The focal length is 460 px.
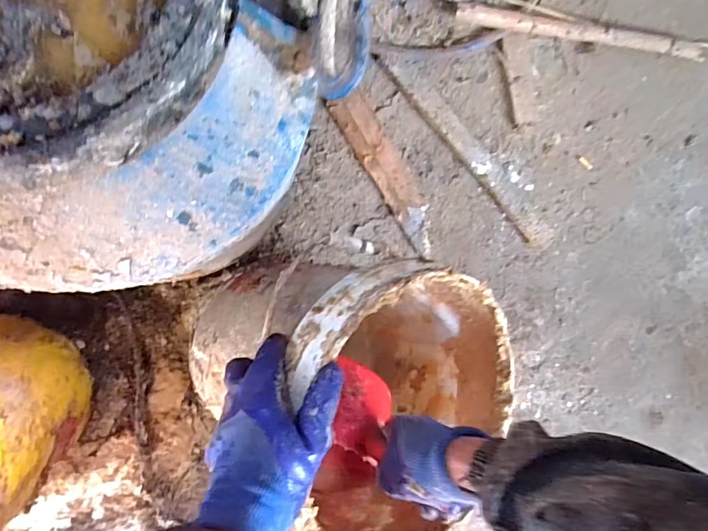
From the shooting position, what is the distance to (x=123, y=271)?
0.347 metres

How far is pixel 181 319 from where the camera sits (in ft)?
2.558

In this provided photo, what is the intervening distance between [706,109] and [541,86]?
0.390 m

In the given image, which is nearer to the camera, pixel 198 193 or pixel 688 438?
pixel 198 193

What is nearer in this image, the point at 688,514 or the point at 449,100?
the point at 688,514

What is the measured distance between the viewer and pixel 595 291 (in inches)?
35.81

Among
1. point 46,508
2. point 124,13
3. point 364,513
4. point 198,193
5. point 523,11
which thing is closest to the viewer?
point 124,13

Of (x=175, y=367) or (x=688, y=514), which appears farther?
(x=175, y=367)

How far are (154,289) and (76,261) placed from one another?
0.463m

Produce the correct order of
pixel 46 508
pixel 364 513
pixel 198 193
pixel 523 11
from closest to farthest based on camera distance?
pixel 198 193, pixel 364 513, pixel 46 508, pixel 523 11

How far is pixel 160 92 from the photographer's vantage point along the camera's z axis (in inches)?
9.49

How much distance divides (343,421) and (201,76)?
36.1 centimetres

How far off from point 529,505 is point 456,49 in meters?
0.772

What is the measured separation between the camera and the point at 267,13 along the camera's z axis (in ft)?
1.043

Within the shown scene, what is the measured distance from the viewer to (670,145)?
949mm

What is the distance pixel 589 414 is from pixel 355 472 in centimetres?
55.7

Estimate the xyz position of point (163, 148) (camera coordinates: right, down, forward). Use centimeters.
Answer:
(-12.2, -7.5, 29.3)

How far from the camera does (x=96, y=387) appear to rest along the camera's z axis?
75.7cm

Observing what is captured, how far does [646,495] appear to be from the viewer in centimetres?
27.3

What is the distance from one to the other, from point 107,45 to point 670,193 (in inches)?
41.42

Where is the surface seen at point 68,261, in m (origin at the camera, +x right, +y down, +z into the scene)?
(-0.203, -0.003, 0.327)

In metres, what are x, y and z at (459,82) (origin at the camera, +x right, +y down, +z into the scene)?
(0.198, -0.342, 0.860)

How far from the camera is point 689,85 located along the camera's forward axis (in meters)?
0.953
